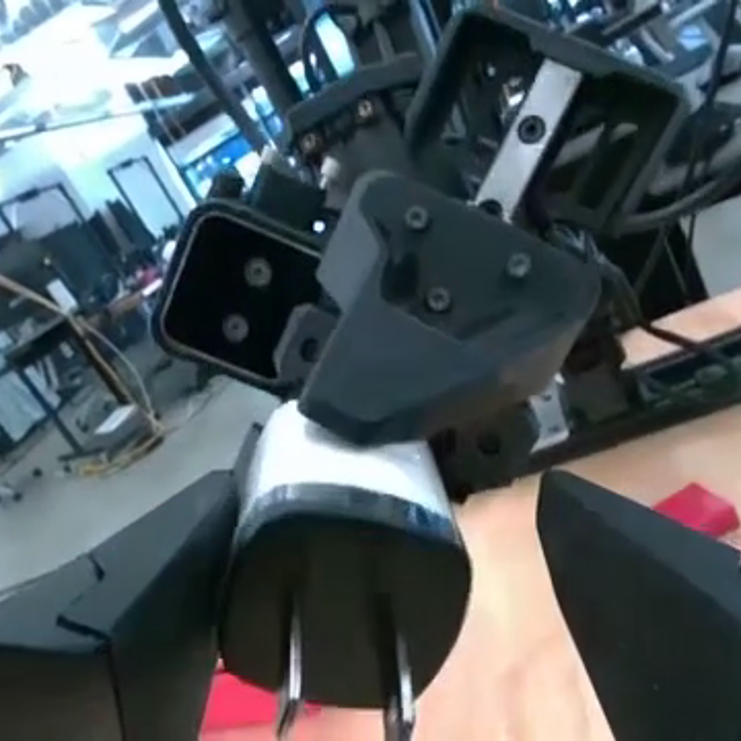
[INFO] the white charger at column 342, row 554 distance from viewpoint: 8.7 centimeters
[INFO] lateral gap to the white charger at column 342, row 554: left: 0.8 centimeters
